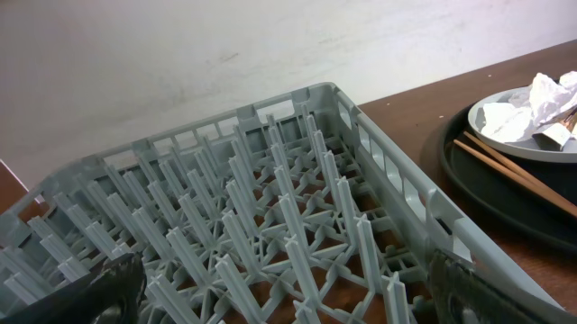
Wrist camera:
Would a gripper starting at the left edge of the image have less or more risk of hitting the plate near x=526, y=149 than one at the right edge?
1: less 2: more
1
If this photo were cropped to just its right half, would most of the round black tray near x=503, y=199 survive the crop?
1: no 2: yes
2
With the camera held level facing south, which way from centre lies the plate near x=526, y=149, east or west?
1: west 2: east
1
